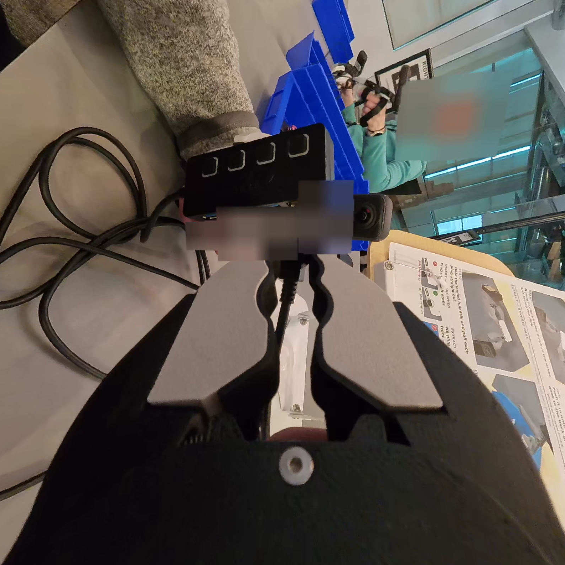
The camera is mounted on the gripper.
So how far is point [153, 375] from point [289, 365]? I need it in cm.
37.7
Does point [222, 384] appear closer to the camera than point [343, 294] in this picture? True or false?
True.
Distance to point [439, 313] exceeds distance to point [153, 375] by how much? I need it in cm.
27.2
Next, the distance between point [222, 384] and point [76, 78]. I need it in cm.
29.5
